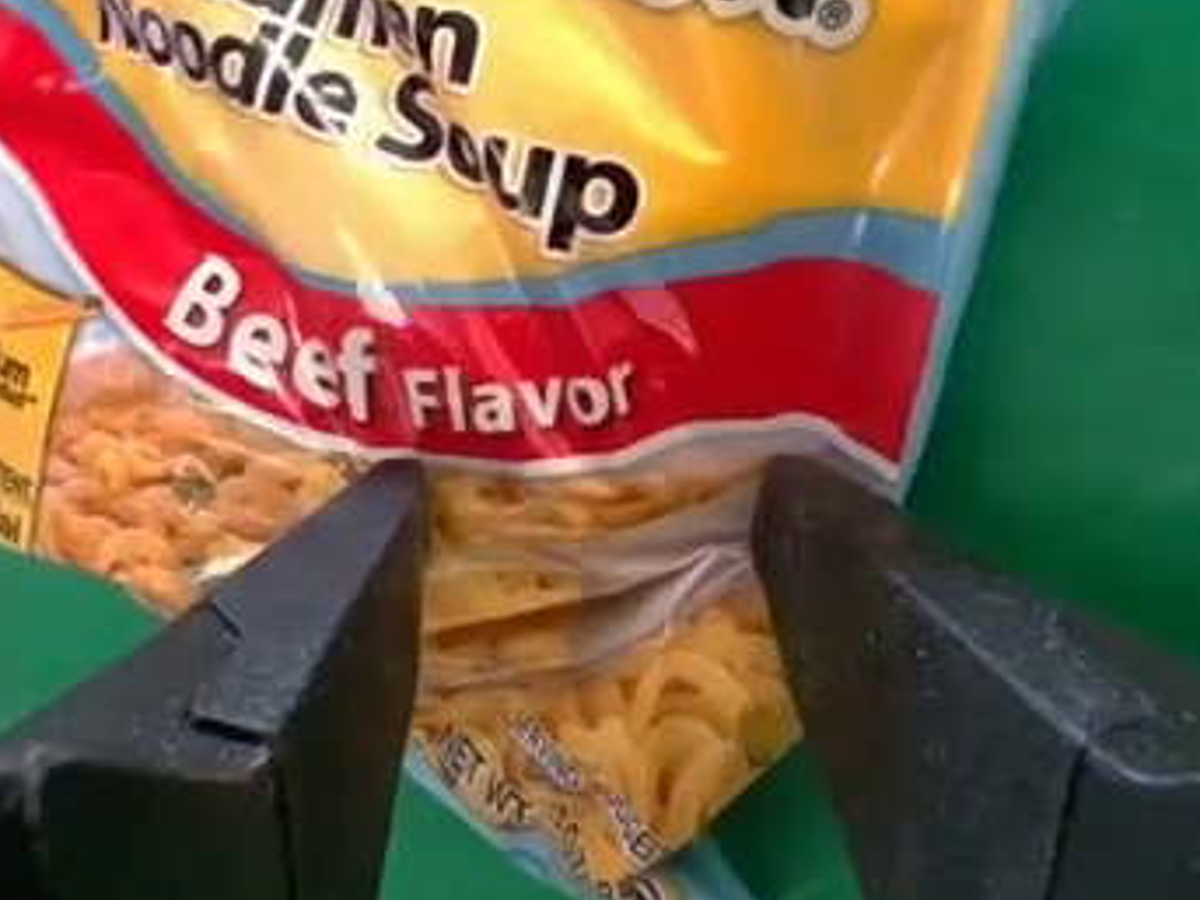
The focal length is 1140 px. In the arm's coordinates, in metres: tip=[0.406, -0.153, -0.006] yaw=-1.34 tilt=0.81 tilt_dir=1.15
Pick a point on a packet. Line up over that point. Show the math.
Packet: pixel (467, 33)
Where the gripper would land: (627, 526)
Gap right in the image ≈ -0.001 m
Gap up in the image ≈ 0.042 m
Image right, in the arm's axes = (cos(yaw), sin(yaw)) = (cos(-1.34), sin(-1.34)) = (0.229, -0.973)
Image up, in the arm's axes = (-sin(yaw), cos(yaw)) = (0.973, 0.229)
Move = gap right * image right + gap up * image up = -0.001 * (0.229, -0.973) + 0.042 * (0.973, 0.229) = (0.041, 0.011) m
Target = tip + move = (0.406, -0.153) + (0.041, 0.011) = (0.447, -0.142) m
Distance to move = sqrt(0.041^2 + 0.011^2) = 0.042 m
Lined up already (within 0.02 m)? 0.042 >= 0.02, so no
